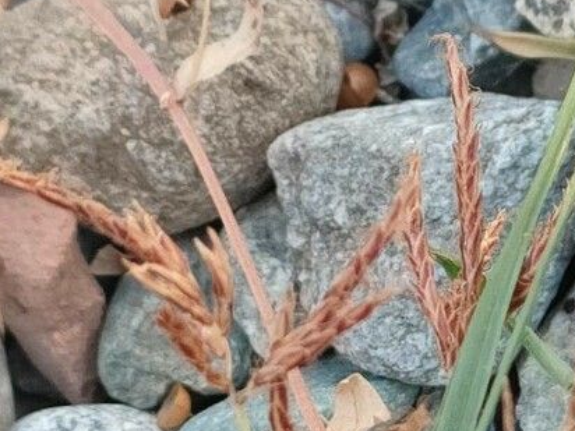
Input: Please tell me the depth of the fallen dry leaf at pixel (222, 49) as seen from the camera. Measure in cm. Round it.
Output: 18 cm or so.
